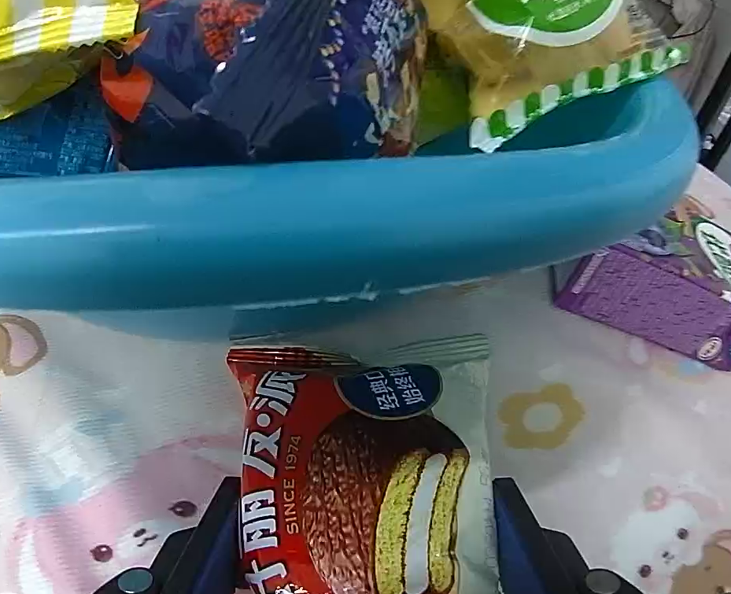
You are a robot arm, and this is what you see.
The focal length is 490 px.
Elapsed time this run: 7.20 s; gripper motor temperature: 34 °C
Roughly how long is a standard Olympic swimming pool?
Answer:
50 metres
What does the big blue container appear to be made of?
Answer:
Smooth plastic
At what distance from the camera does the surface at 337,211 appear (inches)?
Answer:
around 2.5 in
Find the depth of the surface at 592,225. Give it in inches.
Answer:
around 3.1 in
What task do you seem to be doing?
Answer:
I seem to be moving packaged snacks into or out of a container.
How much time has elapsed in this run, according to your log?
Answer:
7.20 s
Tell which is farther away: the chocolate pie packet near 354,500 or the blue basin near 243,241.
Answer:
the chocolate pie packet
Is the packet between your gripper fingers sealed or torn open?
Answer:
It looks sealed.
